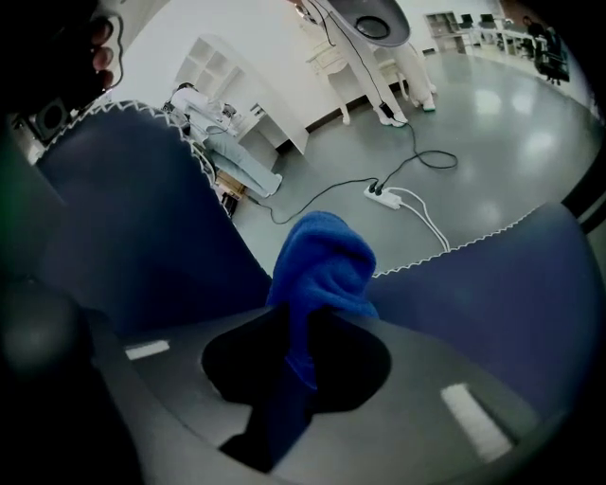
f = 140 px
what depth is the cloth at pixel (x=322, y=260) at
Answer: 9.7 centimetres from the camera.
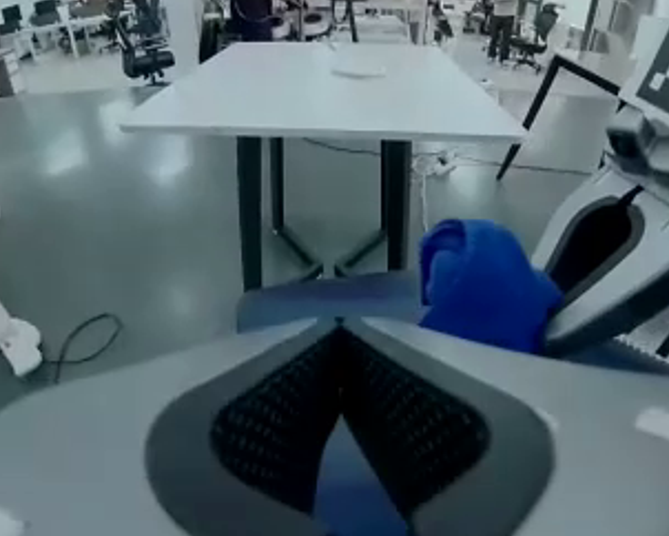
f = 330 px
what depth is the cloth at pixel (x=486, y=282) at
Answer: 15.6 centimetres from the camera.
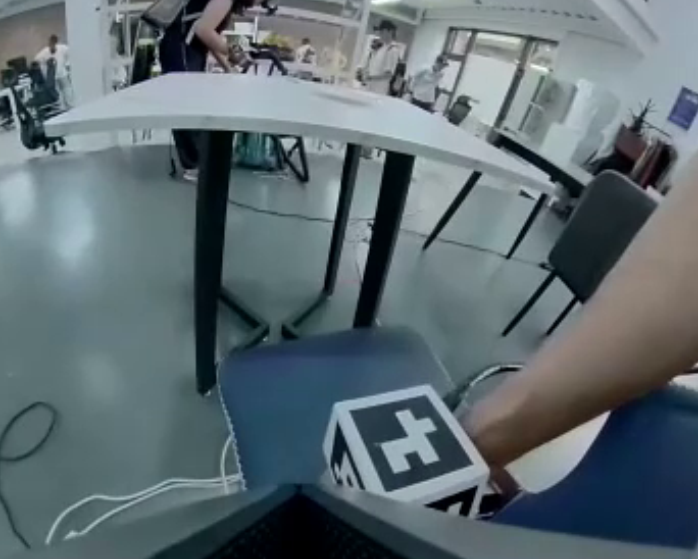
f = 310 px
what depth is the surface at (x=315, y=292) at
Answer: 128.8 centimetres from the camera.
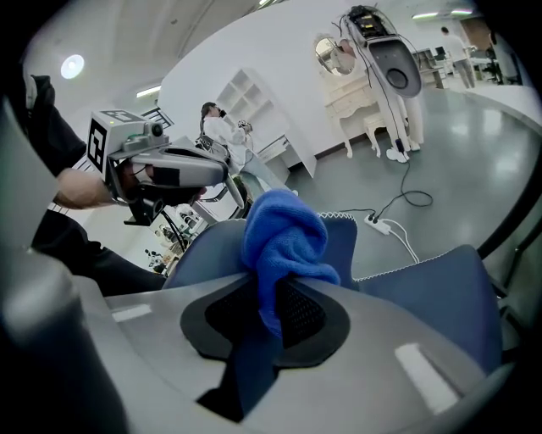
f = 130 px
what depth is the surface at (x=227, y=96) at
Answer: 174.5 centimetres from the camera.
